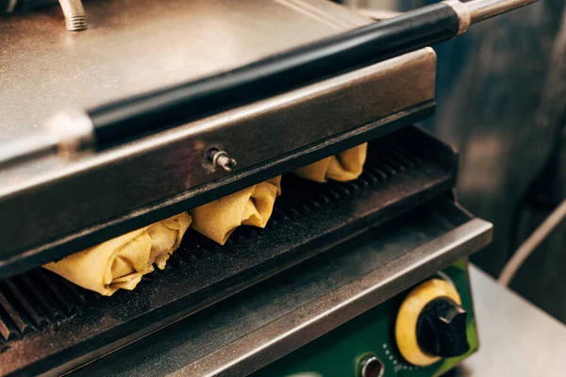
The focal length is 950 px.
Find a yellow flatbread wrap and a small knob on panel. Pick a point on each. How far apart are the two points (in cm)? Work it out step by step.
Yellow flatbread wrap: at (123, 257), depth ≈ 58.3 cm
Small knob on panel: at (442, 329), depth ≈ 67.9 cm
Difference across the image ≈ 22.1 cm
Depth difference = 67.9 − 58.3 = 9.6 cm
Distance = √(difference across the image² + depth difference²) = √(22.1² + 9.6²) = 24.1 cm
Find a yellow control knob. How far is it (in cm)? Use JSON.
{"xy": [431, 323], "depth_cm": 68.4}
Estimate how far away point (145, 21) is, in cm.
69.6
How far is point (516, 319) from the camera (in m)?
0.84
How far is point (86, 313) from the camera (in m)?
0.59
